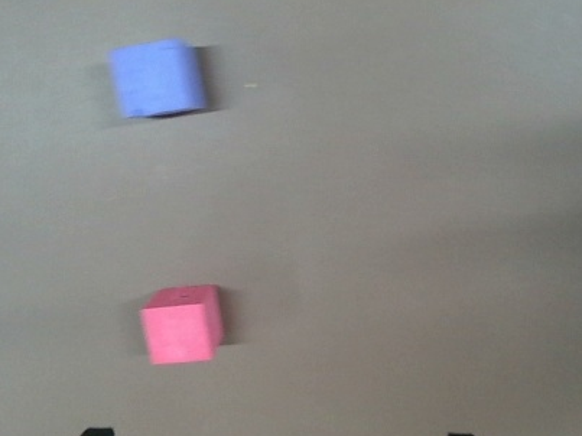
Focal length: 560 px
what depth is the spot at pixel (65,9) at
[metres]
It's 0.549 metres away.

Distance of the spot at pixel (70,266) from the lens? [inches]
23.5 inches, roughly.

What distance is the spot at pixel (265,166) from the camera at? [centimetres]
Somewhere near 56.6 centimetres.

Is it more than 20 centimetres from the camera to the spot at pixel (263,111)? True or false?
true

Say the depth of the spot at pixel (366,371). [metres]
The spot at pixel (366,371) sits about 0.601 metres away.

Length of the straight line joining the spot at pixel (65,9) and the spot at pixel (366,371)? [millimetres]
approx 472 millimetres

